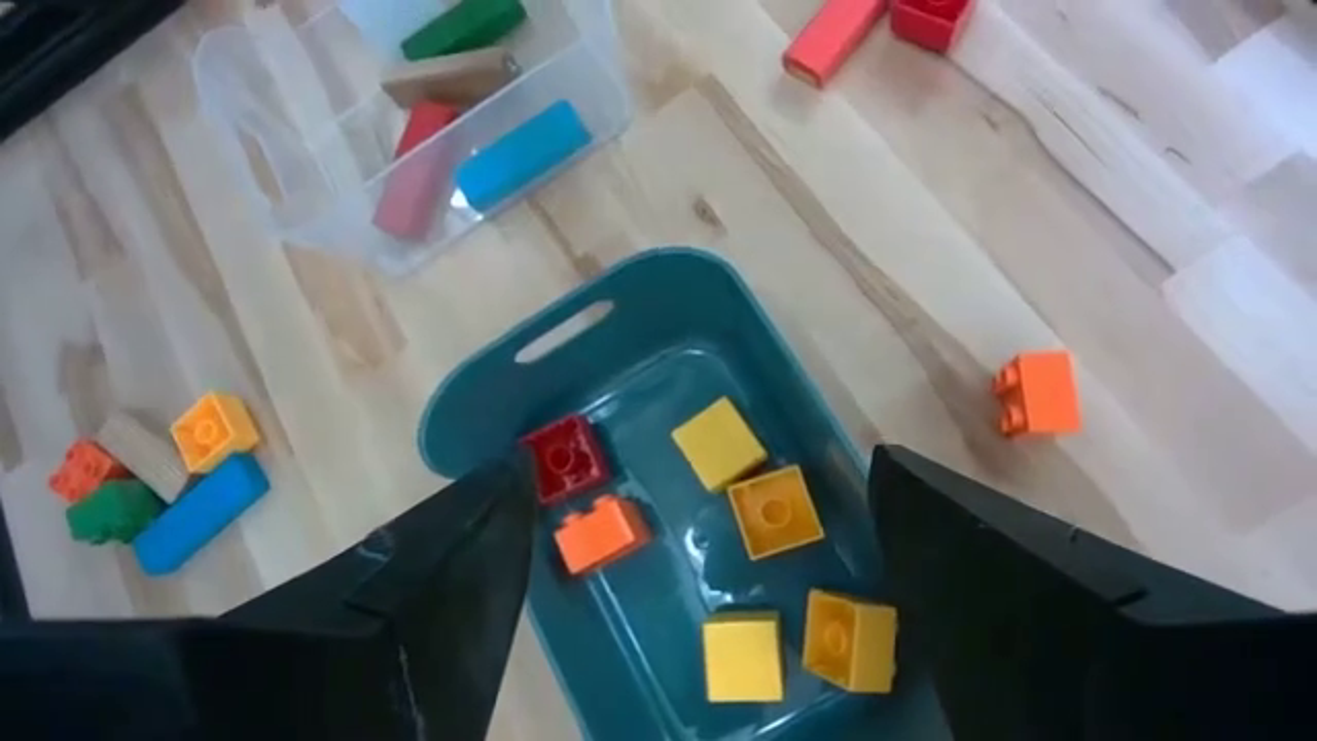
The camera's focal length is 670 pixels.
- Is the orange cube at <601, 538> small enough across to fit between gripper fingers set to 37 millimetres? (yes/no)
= Yes.
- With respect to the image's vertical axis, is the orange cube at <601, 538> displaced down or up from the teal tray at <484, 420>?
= down
